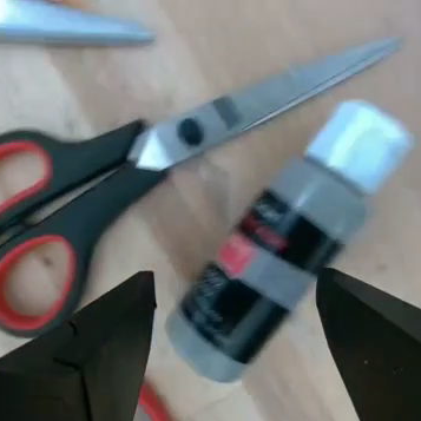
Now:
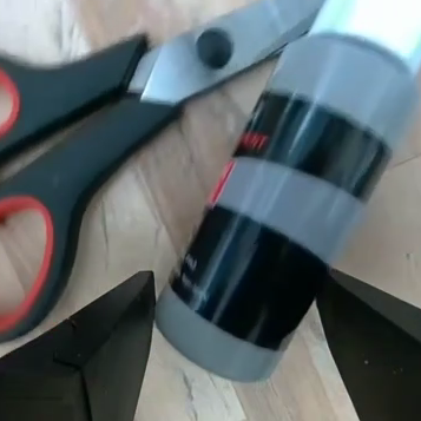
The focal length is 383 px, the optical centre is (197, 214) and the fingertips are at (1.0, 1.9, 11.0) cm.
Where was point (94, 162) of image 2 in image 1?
[104, 210]
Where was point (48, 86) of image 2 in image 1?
[72, 154]
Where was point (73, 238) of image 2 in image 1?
[88, 265]
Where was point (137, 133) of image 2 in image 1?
[134, 190]
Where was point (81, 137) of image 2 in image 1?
[95, 192]
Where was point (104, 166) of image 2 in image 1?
[111, 213]
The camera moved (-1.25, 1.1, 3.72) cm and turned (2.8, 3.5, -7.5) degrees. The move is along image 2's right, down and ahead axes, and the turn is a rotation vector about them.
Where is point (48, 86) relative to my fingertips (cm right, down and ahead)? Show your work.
In image 1: (72, 154)
Lens distortion: small
With the camera's turn undone = (72, 154) rotated by (-2.8, -3.5, 7.5) degrees = (55, 154)
Parallax in y = 154 - 86 = 68 px
Pixels from centre = 154 - 214 = -60 px
Depth = (focal length * move down - pixels from centre * move ahead) / parallax = (383 * 1.1 - (-60) * 3.72) / 68 = (421.3 - (-223.2)) / 68 = 644.5 / 68 = 9.5 cm
Right of the camera = (x - centre x) * depth / focal length = (48 - 197) * 9.5 / 383 = -3.7 cm
Down from the camera = (y - centre y) * depth / focal length = (86 - 214) * 9.5 / 383 = -3.2 cm
From the fingertips = (right, down, depth) - fingertips = (-3.7, -3.2, 9.5) - (1.0, 1.9, 11.0) = (-4.7, -5.1, -1.5) cm
Between the fingers? no
